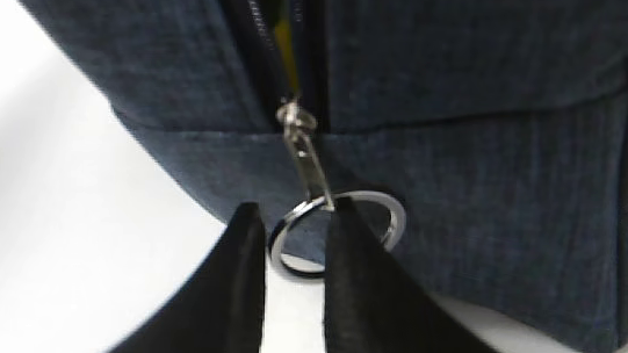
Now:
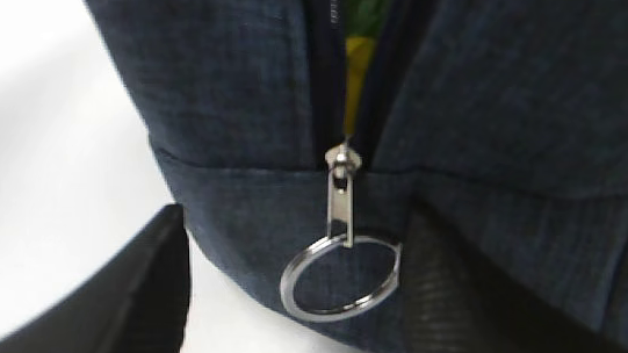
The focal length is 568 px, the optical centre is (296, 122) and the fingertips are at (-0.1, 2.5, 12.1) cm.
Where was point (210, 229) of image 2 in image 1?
[198, 189]
